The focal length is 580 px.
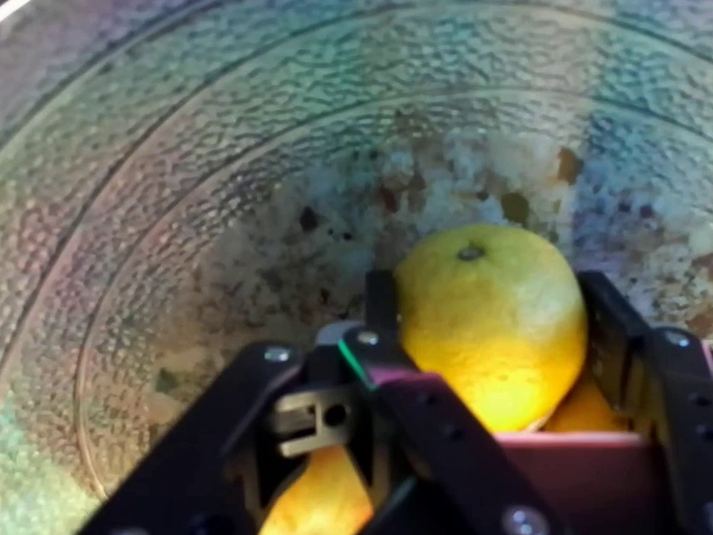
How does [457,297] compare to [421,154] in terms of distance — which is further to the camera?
[421,154]

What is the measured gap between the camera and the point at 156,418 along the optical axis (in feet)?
0.718

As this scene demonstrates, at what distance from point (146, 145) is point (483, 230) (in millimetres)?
87

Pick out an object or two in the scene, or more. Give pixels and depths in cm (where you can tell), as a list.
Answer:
- orange-yellow fruit (319, 504): 13.5 cm
- lemon (497, 331): 14.0 cm
- clear glass bowl (148, 173)

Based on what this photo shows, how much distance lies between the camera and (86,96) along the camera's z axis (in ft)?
0.387

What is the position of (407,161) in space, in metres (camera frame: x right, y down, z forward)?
(0.017, -0.035, 0.191)

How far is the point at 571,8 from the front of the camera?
0.118 meters

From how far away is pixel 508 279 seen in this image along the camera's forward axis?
0.468ft

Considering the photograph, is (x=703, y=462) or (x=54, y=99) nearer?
(x=703, y=462)

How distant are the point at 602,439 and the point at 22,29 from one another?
0.117m

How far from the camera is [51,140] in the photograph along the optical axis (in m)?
0.123

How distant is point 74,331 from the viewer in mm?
168

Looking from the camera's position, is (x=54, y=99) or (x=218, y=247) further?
(x=218, y=247)

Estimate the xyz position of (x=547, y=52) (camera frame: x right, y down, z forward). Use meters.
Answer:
(0.044, -0.049, 0.131)

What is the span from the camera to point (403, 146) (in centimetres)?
19.0

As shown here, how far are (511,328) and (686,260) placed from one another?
8.9cm

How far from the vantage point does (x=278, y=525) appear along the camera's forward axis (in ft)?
0.442

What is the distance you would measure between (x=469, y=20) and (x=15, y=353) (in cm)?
14.0
